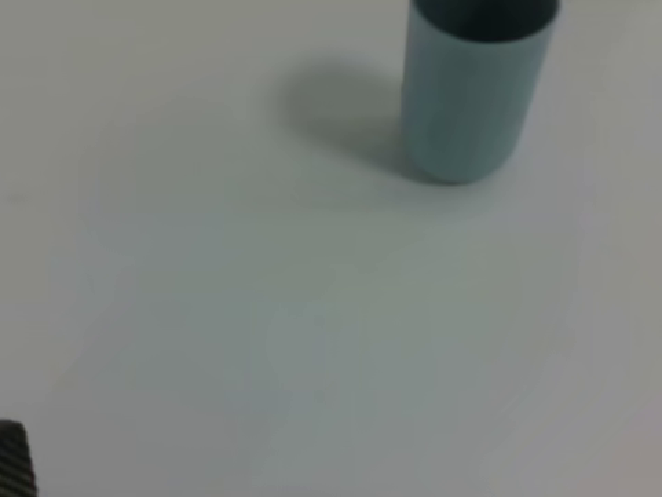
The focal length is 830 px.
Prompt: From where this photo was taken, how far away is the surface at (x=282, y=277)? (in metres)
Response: The camera is 0.387 m from the surface at (x=282, y=277).

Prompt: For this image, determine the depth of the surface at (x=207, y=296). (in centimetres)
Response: It's 37.9 cm away.

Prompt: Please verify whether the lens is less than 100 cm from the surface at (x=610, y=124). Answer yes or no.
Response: Yes

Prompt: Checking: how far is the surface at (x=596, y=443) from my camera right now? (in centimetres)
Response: Estimated at 33.4 cm.

